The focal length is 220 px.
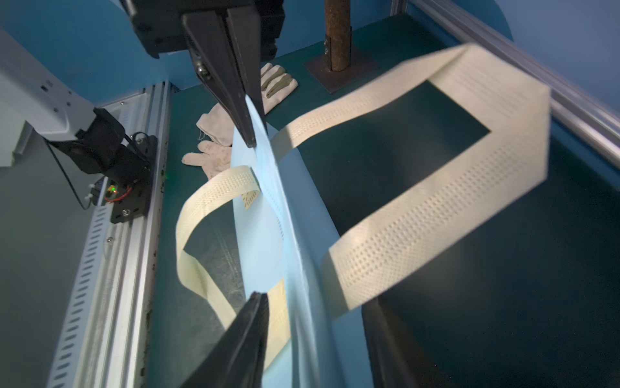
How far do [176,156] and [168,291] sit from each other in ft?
0.94

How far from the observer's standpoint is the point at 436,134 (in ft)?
1.36

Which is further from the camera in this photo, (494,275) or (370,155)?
(370,155)

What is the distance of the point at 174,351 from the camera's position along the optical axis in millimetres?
316

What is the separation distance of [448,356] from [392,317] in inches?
10.83

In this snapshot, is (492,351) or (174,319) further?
(174,319)

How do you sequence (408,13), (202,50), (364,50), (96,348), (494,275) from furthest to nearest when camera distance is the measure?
(408,13), (364,50), (96,348), (494,275), (202,50)

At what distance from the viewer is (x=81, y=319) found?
358mm

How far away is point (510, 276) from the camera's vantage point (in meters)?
0.29

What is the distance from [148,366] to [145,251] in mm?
169

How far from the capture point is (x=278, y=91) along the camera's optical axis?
0.53 m

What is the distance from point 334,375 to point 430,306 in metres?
0.27

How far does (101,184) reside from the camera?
17.44 inches

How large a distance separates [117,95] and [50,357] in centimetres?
61.7

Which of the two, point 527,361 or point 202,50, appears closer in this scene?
point 202,50

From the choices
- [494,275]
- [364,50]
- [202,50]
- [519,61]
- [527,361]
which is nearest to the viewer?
[202,50]

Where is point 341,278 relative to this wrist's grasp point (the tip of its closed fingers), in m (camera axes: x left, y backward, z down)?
(-0.013, 0.002, -0.013)

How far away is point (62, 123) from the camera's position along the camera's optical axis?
0.31 m

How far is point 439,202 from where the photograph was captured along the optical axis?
0.09 meters

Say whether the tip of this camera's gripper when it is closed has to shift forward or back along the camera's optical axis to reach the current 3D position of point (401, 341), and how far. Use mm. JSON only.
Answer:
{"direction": "back", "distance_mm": 29}

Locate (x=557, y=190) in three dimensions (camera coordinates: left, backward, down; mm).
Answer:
(-376, -329, 9)

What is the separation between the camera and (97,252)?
1.364ft

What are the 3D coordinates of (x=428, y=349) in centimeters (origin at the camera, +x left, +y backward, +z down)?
(-14.6, -26.7, 18.9)

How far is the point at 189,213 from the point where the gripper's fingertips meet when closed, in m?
0.10

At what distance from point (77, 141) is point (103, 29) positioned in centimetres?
38.5

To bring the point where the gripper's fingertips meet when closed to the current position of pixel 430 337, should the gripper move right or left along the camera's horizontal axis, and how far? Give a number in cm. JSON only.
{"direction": "right", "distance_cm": 15.1}

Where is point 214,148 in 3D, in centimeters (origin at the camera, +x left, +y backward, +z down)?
(21.9, -49.8, -7.8)
